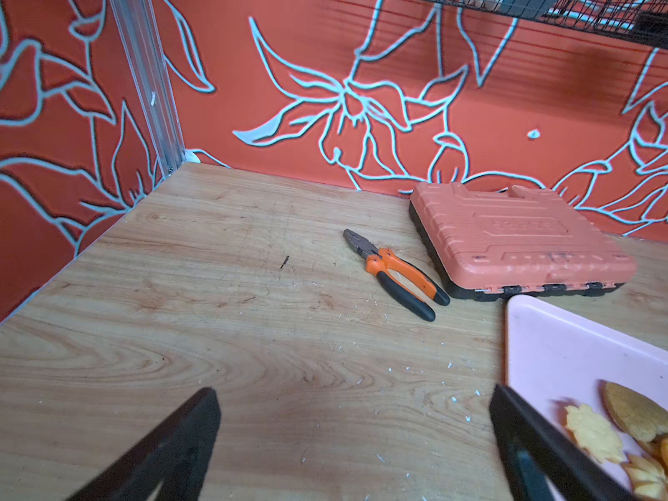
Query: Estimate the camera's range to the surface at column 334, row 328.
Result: 306 millimetres
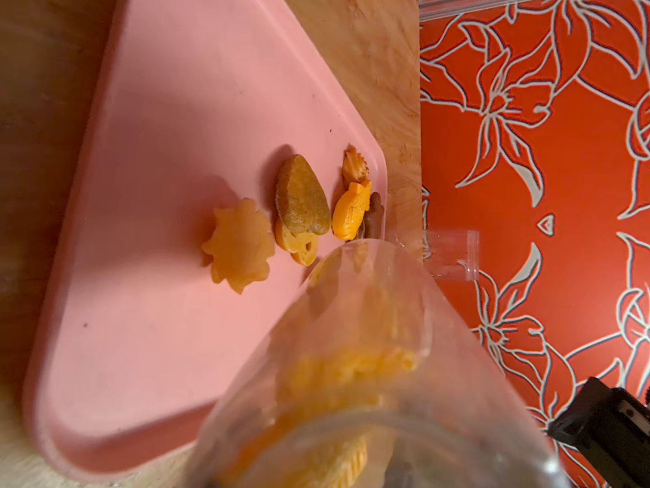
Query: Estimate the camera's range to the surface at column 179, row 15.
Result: 149 millimetres
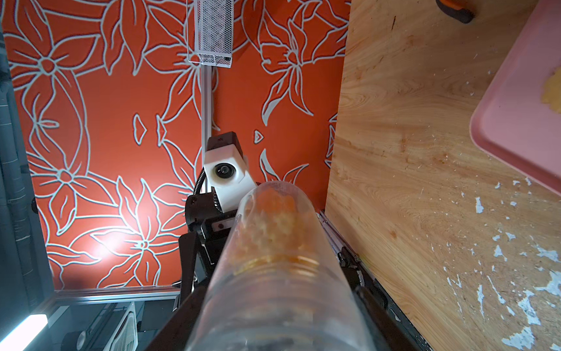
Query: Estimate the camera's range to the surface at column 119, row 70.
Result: 623 millimetres
